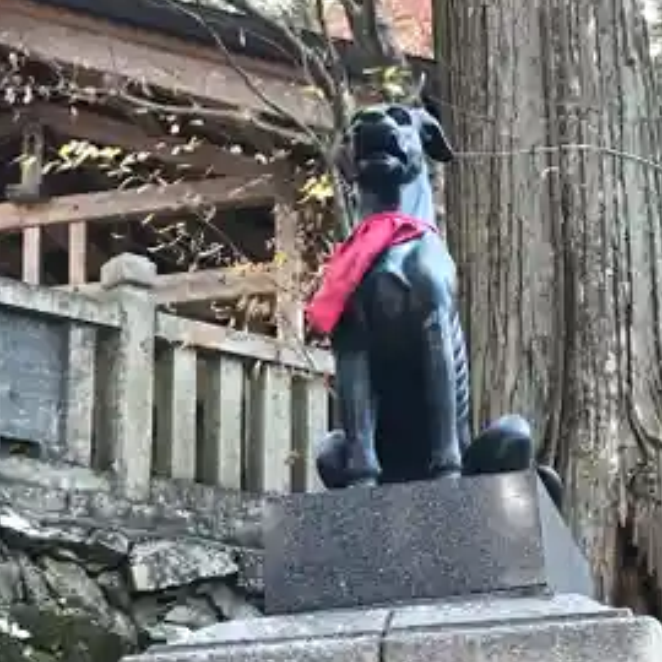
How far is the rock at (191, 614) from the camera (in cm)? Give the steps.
Edges: (164, 620), (213, 607)
Actual span ≈ 31.9 cm
Apparent span = √((213 - 164)² + (620 - 607)²) = 51 px
Focal length ≈ 1480 px
Depth = focal length × actual span / apparent span = 1480 × 31.9 / 51 = 925.7 cm
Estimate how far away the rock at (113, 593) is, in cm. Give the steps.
Edges: (105, 571), (127, 611)
Actual span ≈ 28.1 cm
Apparent span = √((127 - 105)² + (611 - 571)²) = 46 px
Depth = focal length × actual span / apparent span = 1480 × 28.1 / 46 = 904.1 cm
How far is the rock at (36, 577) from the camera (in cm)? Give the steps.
Edges: (26, 556), (39, 604)
Actual span ≈ 29.6 cm
Apparent span = √((39 - 26)² + (604 - 556)²) = 50 px
Depth = focal length × actual span / apparent span = 1480 × 29.6 / 50 = 876.2 cm
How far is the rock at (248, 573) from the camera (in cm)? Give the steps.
Edges: (250, 548), (250, 597)
Actual span ≈ 31.4 cm
Apparent span = 597 - 548 = 49 px
Depth = focal length × actual span / apparent span = 1480 × 31.4 / 49 = 948.4 cm
